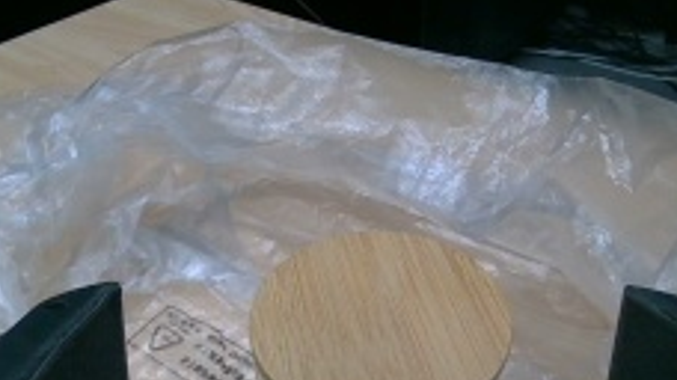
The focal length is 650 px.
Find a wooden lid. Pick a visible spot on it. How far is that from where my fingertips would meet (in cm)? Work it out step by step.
Where the fingertips would meet: at (361, 313), depth ≈ 11.2 cm
Wooden lid: at (378, 313), depth ≈ 16.7 cm
Ahead = object depth − fingertip depth = 16.7 − 11.2 = 5.5 cm
Right of the fingertips ≈ 0.9 cm
Down from the fingertips ≈ 0.3 cm
Straight-line distance = √(ahead² + right² + down²) = √(5.5² + 0.9² + 0.3²) = 5.6 cm
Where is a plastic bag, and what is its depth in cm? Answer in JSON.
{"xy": [262, 138], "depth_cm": 27.6}
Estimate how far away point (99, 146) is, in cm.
28.0
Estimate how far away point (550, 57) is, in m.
1.918
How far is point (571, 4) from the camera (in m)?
1.979
